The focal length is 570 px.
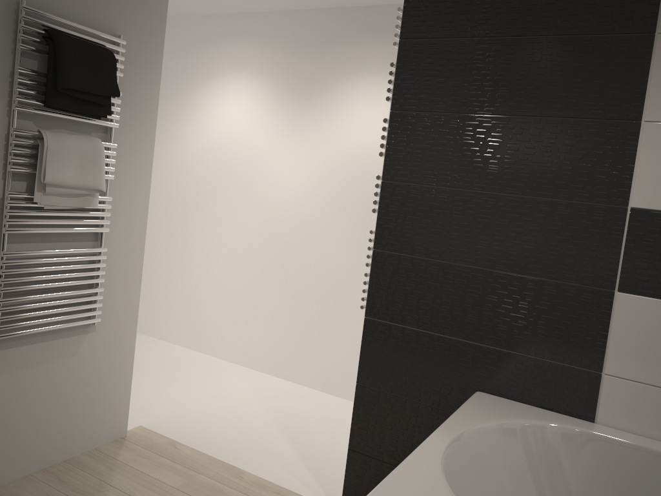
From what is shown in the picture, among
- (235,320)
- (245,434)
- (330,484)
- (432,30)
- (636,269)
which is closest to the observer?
(636,269)

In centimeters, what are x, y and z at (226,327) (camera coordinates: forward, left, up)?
(422, 76, -73)

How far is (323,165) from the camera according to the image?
381 cm

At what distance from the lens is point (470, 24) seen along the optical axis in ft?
6.96

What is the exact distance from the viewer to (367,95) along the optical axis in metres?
3.65

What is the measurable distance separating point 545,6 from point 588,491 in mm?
1619

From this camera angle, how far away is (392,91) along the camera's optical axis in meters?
2.35

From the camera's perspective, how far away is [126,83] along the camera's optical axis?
2578 millimetres

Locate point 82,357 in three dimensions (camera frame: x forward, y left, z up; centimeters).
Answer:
(258, 112, -58)

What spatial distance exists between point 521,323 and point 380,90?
2009 mm

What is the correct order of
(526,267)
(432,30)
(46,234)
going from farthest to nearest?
(46,234)
(432,30)
(526,267)

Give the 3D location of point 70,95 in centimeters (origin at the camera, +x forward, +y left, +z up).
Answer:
(225, 102, 52)

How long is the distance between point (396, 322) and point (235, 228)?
2160 mm

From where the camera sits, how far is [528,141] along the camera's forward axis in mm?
2023

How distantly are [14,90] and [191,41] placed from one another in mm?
2433

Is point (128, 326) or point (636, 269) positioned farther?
point (128, 326)

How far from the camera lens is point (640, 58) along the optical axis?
6.08 ft

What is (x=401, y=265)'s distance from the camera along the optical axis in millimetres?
2263

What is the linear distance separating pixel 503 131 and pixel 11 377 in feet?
7.02

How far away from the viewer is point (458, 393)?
7.06ft

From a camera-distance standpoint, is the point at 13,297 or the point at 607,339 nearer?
the point at 607,339

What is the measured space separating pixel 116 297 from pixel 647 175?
2255 mm

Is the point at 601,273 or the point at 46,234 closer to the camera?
the point at 601,273
